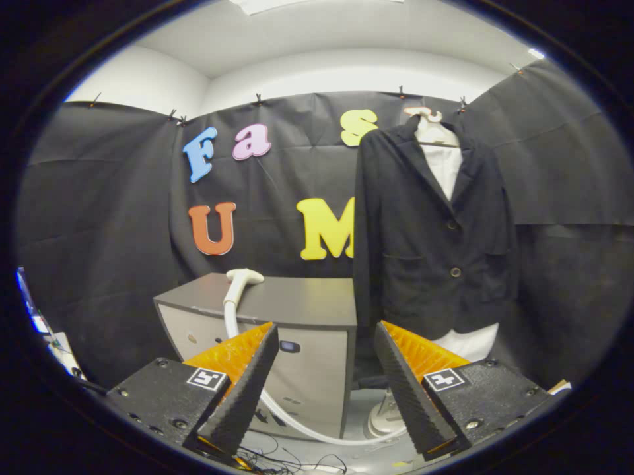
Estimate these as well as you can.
Give me the depth of the white shirt. Roughly is fine.
Answer:
442 millimetres
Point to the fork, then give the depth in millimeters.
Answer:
no fork in view
Not the pixel distance, the real one: how far is the spot at [379, 198] from the black jacket near [432, 231]? Roughly is fine.
Answer:
154 millimetres
Can you see a grey cabinet? True or false?
Answer:
true
